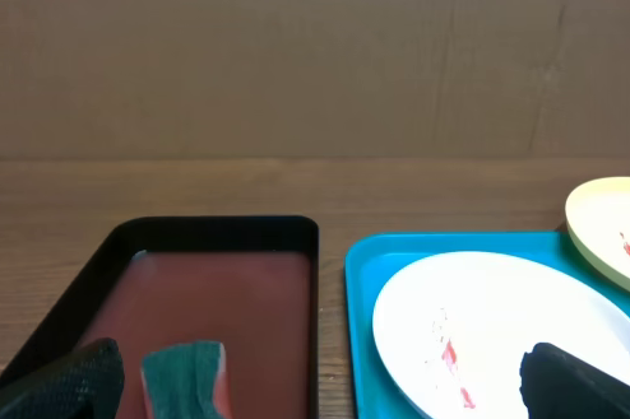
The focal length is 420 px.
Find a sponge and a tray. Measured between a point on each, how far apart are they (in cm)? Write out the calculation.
Sponge: pixel (185, 368), depth ≈ 25.2 cm
Tray: pixel (153, 241), depth ≈ 39.1 cm
Gap in the image plane ≈ 10.3 cm
Depth gap = 39.1 - 25.2 = 13.9 cm
Distance = √(gap in the image plane² + depth gap²) = √(10.3² + 13.9²) = 17.3 cm
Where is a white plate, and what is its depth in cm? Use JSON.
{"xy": [485, 301], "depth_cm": 33.3}
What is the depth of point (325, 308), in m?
0.337
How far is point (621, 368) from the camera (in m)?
0.272
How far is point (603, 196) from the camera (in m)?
0.427
